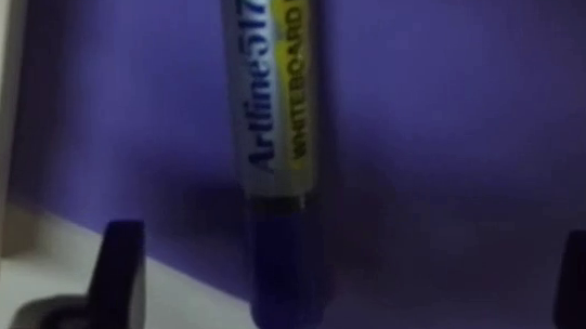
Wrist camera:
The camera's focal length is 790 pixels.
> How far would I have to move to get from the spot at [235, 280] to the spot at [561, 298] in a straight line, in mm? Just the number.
73
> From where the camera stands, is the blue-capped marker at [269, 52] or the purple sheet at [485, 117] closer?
blue-capped marker
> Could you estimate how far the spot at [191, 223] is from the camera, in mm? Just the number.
185
